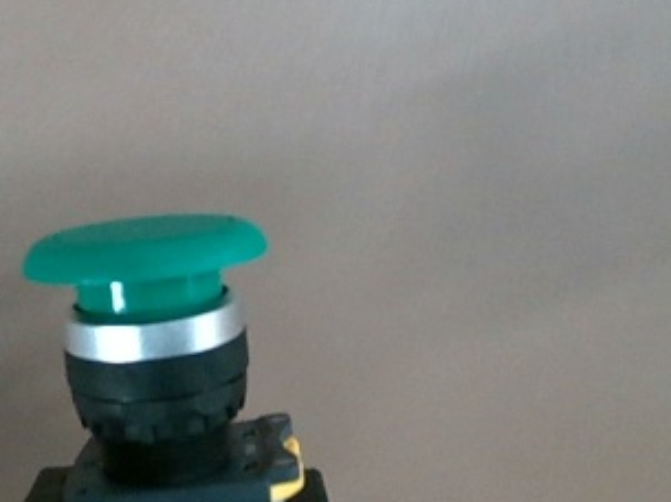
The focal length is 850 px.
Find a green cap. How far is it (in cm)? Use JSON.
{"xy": [146, 269], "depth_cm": 12.7}
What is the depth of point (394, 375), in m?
0.289
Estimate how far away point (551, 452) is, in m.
0.294
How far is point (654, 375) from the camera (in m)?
0.290
